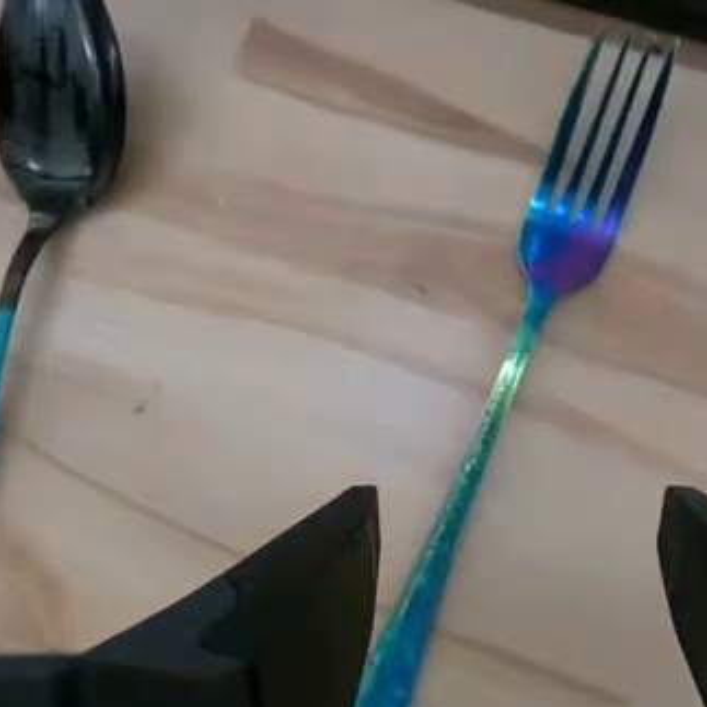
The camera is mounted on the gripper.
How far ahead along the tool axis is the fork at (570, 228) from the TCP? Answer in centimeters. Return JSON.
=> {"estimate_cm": 9.7}
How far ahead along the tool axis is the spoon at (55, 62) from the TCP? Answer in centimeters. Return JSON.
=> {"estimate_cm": 10.9}
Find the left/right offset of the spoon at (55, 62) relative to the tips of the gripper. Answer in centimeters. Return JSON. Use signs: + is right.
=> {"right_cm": -11.5}
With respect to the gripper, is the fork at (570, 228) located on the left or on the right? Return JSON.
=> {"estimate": "right"}
